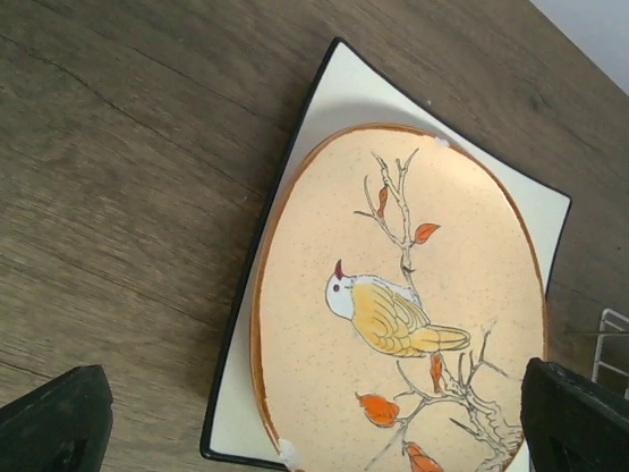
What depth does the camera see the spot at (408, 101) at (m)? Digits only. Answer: 0.267
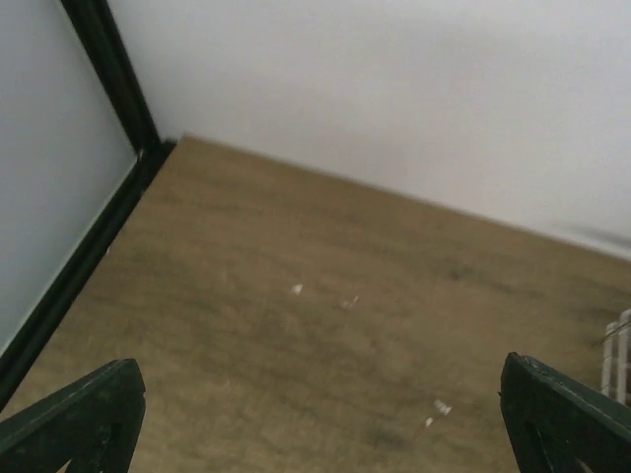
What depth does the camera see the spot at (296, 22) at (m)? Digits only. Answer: 0.338
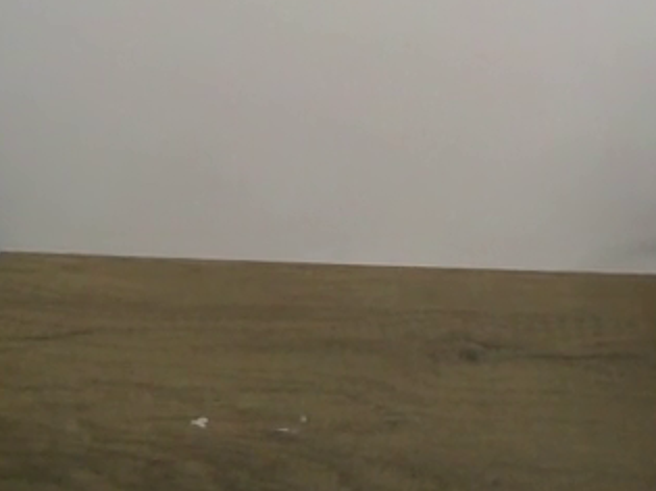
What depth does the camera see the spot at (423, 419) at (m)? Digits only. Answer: 0.505
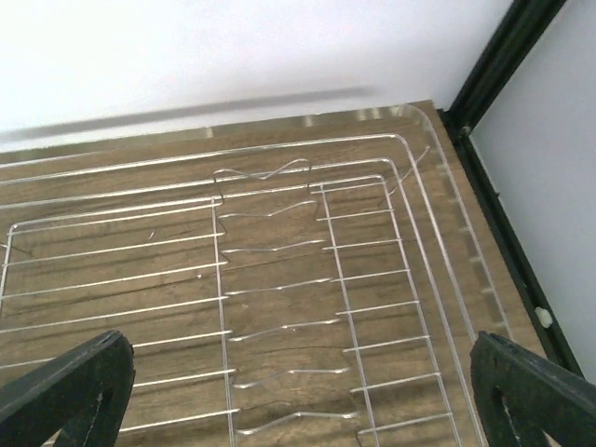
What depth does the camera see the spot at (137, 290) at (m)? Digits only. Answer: 0.347
